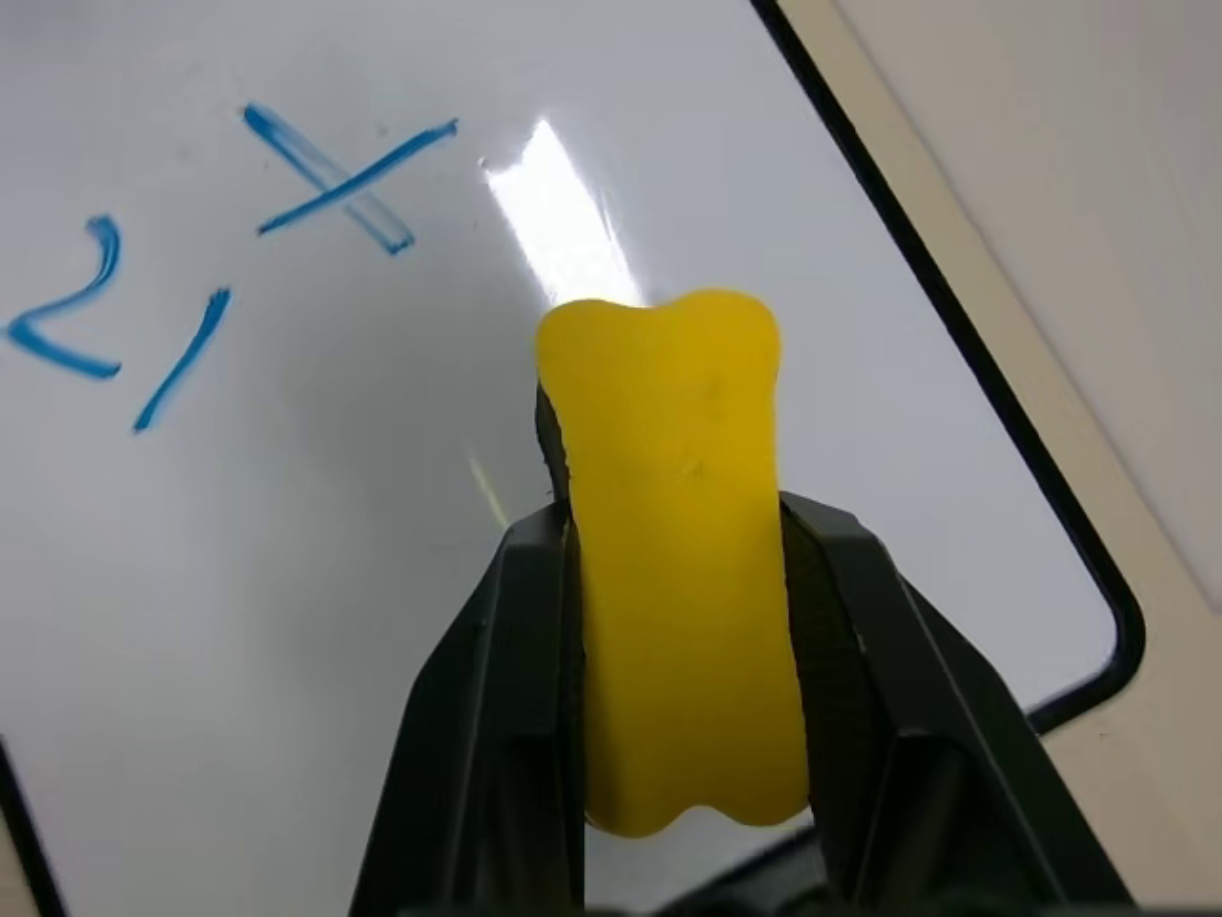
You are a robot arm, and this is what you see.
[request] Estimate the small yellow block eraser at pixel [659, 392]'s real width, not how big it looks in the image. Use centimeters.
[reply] 2.3
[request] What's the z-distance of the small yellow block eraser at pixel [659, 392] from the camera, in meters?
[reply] 0.091
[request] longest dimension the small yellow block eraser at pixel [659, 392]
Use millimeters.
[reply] 57
